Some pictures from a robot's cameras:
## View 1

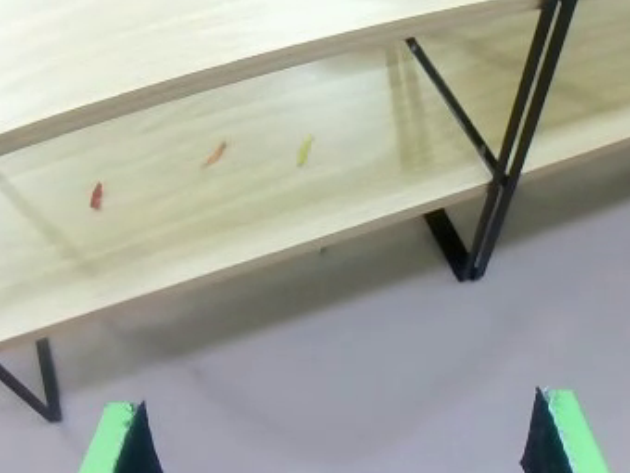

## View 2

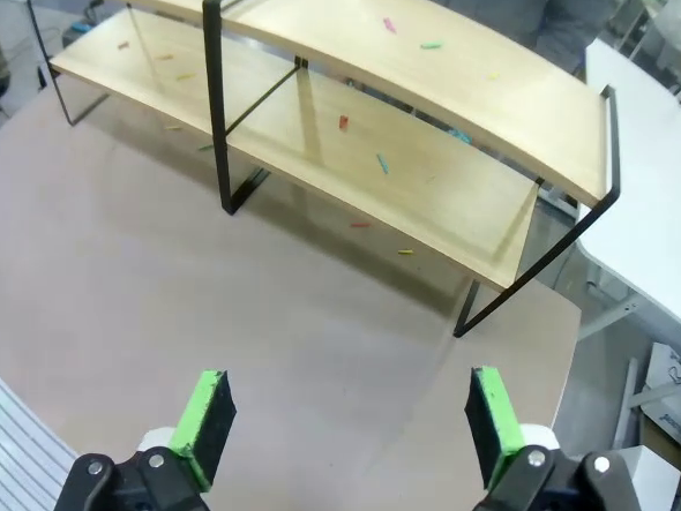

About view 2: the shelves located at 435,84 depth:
34 centimetres.
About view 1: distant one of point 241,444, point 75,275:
Point 241,444.
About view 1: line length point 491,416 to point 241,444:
22 centimetres.
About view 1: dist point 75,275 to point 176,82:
21 centimetres.
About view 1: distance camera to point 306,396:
58 centimetres.
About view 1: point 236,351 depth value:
60 centimetres.
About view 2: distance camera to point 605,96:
40 centimetres.
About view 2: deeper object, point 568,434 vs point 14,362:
Point 568,434.
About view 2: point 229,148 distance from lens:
51 centimetres.
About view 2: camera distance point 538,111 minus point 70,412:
-11 centimetres.
